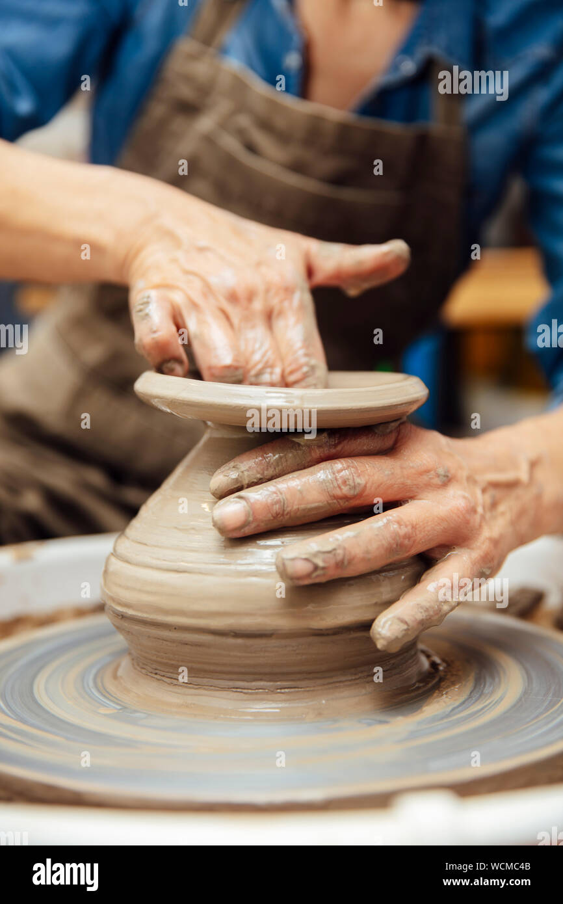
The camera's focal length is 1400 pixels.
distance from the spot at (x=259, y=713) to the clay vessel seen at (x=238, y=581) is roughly 0.069 m
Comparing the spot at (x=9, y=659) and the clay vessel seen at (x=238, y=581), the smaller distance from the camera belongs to the clay vessel seen at (x=238, y=581).
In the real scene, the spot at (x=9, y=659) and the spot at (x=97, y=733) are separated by 0.135 m, point to point.
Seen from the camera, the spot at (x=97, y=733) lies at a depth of 0.695 m.
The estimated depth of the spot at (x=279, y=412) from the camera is 0.675 m.
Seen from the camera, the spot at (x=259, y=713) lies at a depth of 0.696 m.
